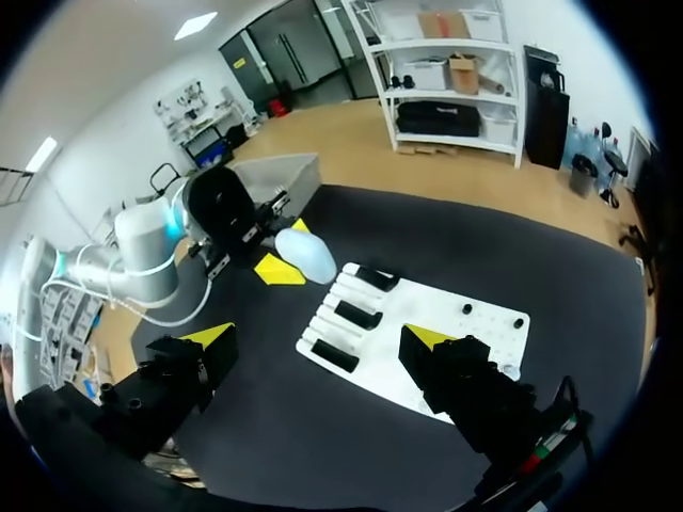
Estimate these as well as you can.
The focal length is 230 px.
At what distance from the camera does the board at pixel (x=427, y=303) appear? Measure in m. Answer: Approx. 0.276 meters.
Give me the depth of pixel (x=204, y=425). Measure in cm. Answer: Approx. 25.6 centimeters.
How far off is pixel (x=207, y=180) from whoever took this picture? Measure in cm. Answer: Approx. 20.3 centimeters.
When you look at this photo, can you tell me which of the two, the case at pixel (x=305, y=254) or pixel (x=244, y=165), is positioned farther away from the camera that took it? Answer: Pixel (x=244, y=165).
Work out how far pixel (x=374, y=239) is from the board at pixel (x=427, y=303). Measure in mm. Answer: Approx. 148 millimeters.
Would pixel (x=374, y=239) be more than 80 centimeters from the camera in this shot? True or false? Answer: False.
